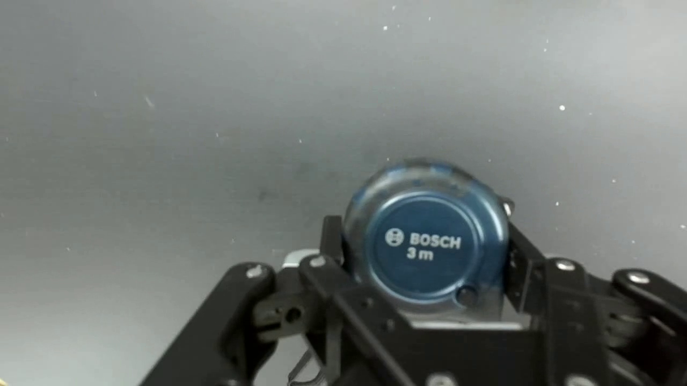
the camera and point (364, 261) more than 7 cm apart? Yes.
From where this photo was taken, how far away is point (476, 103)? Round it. ~25 cm.
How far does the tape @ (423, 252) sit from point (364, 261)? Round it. ~2 cm.
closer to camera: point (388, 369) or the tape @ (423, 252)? Point (388, 369).
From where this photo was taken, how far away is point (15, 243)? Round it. ~38 cm.
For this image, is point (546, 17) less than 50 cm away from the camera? Yes.
